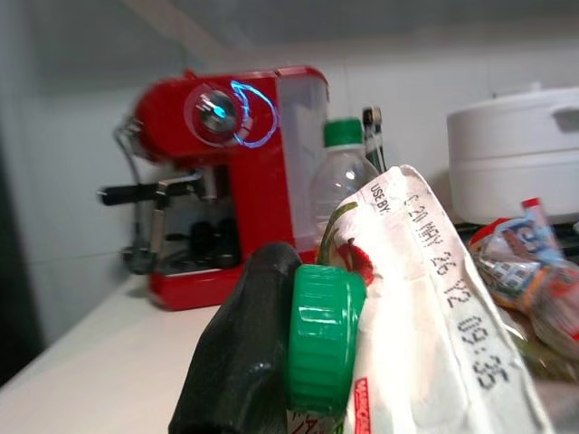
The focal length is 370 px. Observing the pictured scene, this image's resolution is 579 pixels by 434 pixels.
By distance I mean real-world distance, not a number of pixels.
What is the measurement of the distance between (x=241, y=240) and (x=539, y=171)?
369mm

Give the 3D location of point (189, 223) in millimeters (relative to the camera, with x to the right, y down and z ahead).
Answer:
(-165, 12, 591)

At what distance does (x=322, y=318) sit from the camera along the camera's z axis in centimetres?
6.4

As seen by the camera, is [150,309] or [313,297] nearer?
[313,297]

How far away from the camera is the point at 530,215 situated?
22.7cm

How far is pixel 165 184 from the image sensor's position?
44.0cm

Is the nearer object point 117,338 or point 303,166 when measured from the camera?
point 117,338

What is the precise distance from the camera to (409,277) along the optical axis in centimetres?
6.7

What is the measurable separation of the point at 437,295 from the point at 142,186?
1.592 ft

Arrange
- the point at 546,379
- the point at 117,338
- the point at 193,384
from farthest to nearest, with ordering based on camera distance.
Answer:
the point at 117,338, the point at 546,379, the point at 193,384

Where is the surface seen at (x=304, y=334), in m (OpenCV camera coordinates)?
(0.002, 0.020, 0.063)

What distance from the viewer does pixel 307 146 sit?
44.7cm

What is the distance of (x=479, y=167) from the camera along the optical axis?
1.589ft

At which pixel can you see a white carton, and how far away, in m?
[434,308], 0.062 m

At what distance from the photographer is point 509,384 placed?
0.064 m

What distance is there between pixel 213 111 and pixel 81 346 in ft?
0.909

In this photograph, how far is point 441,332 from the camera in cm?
6.1

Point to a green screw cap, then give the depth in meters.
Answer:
(325, 335), 0.063 meters

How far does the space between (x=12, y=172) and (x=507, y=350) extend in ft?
2.334
